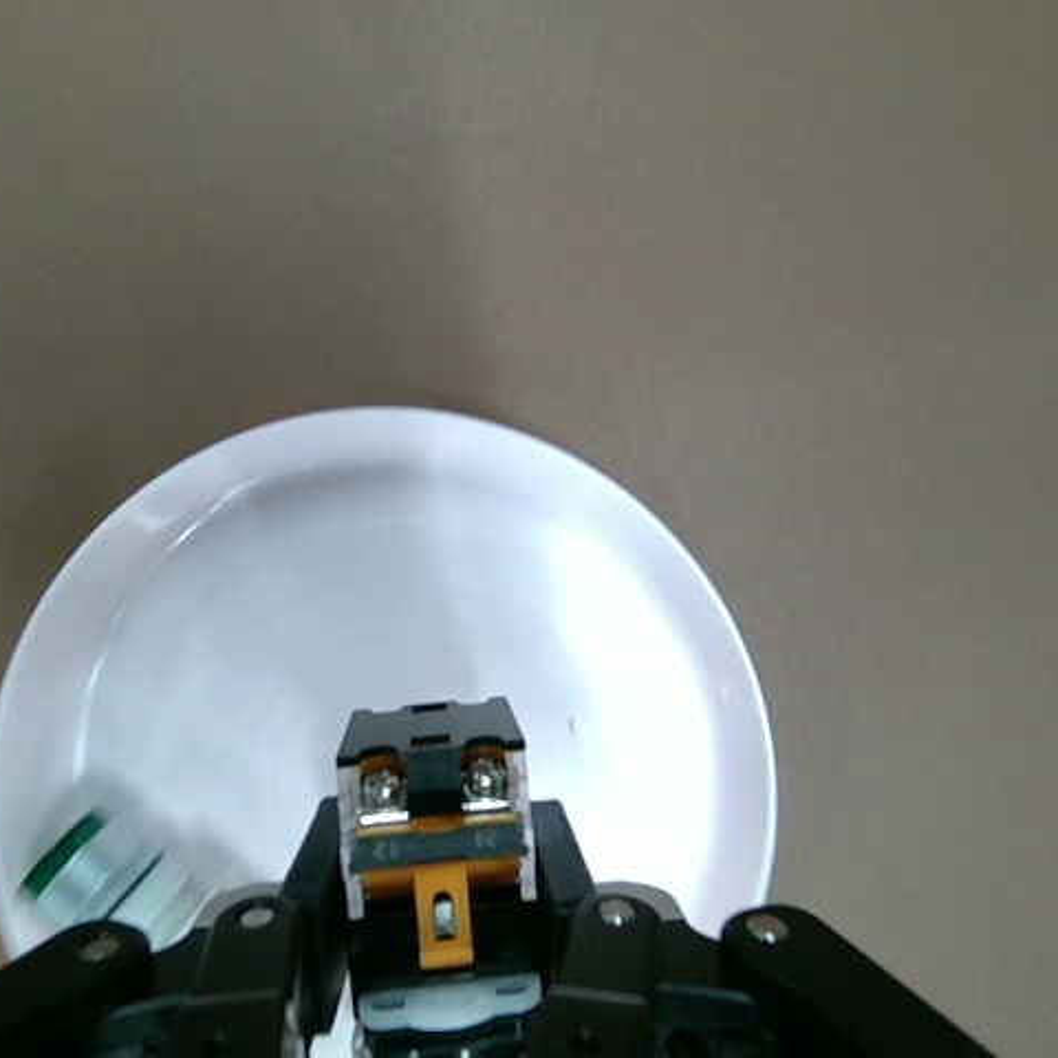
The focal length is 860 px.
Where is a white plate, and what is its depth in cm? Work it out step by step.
Location: (331, 563)
Edge pixels: (2, 687), (747, 663)
Size in the image = √((747 − 2)² + (687 − 663)²) = 745 px
Actual size ≈ 17.3 cm
Distance = focal length × actual size / size in the image = 860 × 17.3 / 745 = 20.0 cm
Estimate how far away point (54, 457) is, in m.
0.212
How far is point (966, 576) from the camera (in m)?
0.220
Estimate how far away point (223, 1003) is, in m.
0.092
